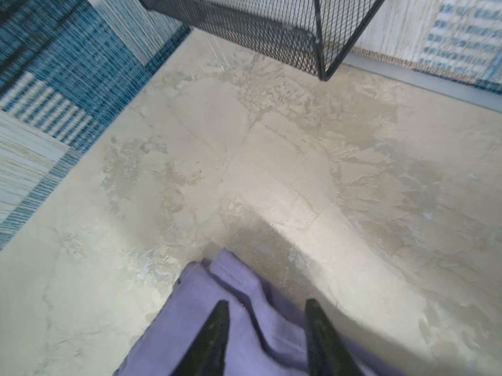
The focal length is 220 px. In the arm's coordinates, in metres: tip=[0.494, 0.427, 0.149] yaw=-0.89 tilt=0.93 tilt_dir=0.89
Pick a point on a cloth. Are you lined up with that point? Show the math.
Cloth: at (267, 344)
Where the gripper would land if lowered straight down: (303, 307)
Error right in the image ≈ -0.032 m
Error up in the image ≈ -0.027 m
Image right, in the arm's axes = (cos(yaw), sin(yaw)) = (cos(-0.89), sin(-0.89)) = (0.629, -0.777)
Image up, in the arm's axes = (-sin(yaw), cos(yaw)) = (0.777, 0.629)
Move = error right × image right + error up × image up = -0.032 × (0.629, -0.777) + (-0.027) × (0.777, 0.629) = (-0.041, 0.008) m
Goal = tip + move = (0.494, 0.427) + (-0.041, 0.008) = (0.453, 0.435) m
Distance to move = √((-0.041)² + 0.008²) = 0.042 m
Lined up (within 0.02 m)? 0.042 ≥ 0.02, so no
